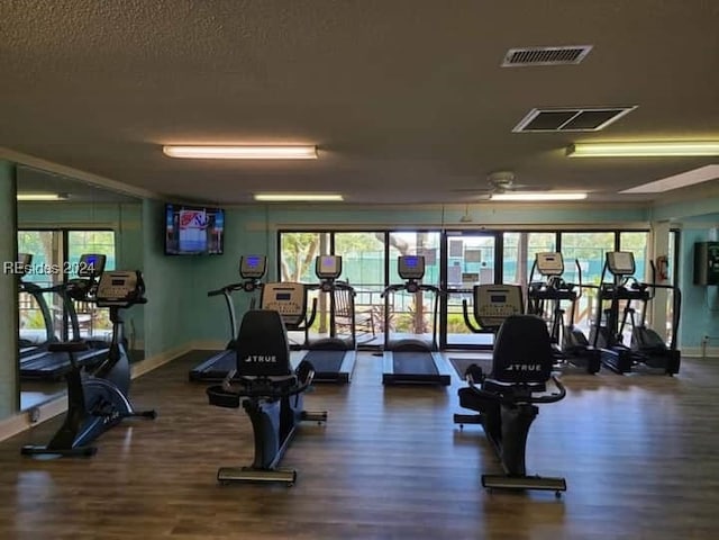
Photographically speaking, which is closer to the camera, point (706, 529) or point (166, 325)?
point (706, 529)

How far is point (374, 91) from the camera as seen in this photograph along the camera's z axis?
8.37 feet

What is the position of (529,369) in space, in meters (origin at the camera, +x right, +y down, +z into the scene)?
(1.21, 0.70, 3.31)

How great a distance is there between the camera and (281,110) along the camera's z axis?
2.89 metres

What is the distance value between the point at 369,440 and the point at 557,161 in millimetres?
3113

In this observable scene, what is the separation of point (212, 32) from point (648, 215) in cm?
800

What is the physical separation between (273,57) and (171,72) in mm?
557

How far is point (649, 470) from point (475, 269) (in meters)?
4.86

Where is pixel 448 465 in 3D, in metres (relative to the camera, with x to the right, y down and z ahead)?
(0.69, 1.52, 3.63)

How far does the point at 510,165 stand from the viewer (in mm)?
4664

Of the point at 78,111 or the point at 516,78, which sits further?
the point at 78,111

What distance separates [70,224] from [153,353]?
2.49 m

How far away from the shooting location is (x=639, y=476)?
346cm

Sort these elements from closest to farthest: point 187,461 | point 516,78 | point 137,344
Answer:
point 516,78, point 187,461, point 137,344

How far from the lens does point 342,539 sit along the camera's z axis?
2680 millimetres

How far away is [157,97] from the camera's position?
8.69 feet

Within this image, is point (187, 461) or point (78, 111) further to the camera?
point (187, 461)

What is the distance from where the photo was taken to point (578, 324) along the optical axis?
26.6 feet

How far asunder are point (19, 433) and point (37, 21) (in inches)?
154

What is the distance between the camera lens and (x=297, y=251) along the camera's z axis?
328 inches

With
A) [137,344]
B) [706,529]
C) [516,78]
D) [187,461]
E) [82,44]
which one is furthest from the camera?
[137,344]

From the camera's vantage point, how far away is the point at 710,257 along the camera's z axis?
24.5 feet

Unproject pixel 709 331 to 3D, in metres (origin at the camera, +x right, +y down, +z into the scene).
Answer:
(5.79, 1.01, 7.73)
